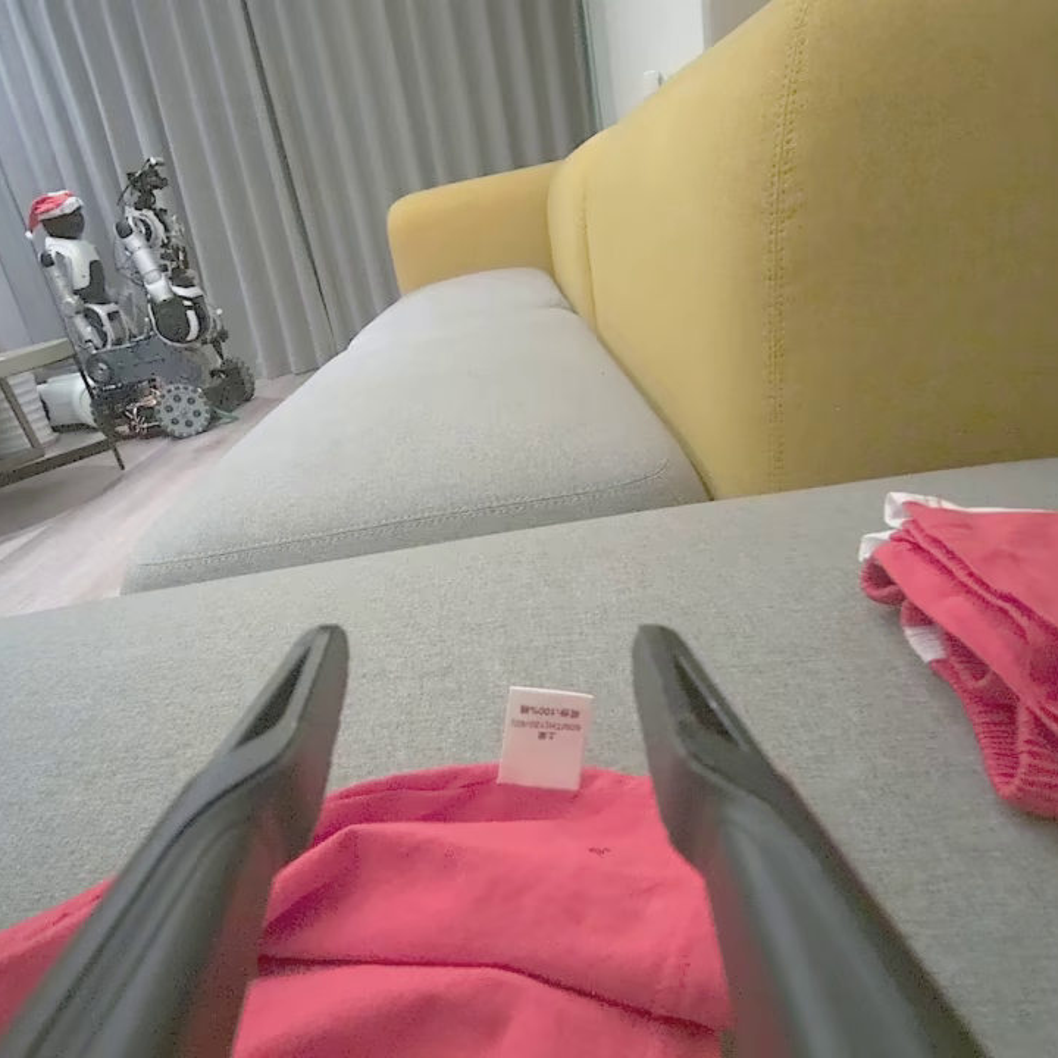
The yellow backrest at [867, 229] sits 48cm from the camera.
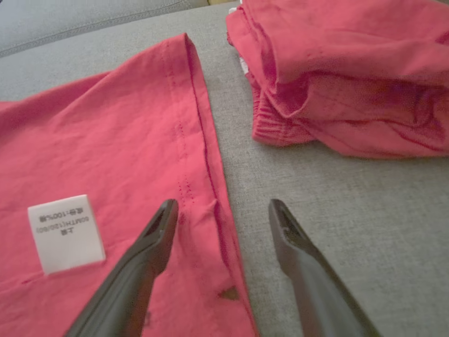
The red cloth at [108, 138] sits 15cm from the camera.
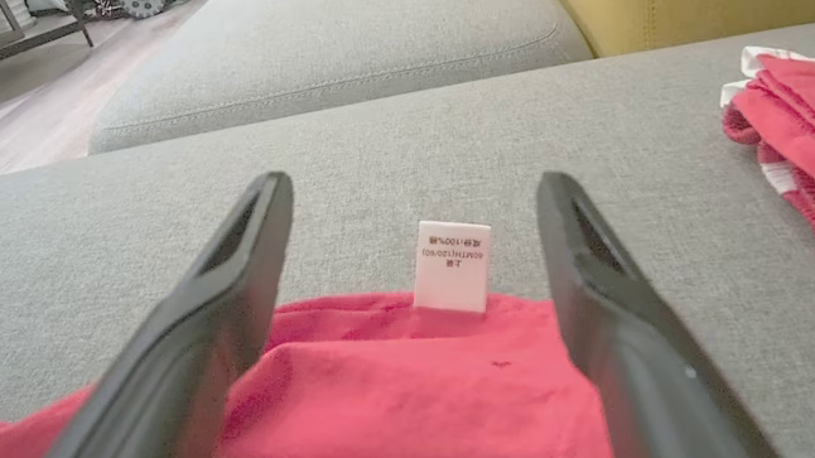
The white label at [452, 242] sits 22cm from the camera.
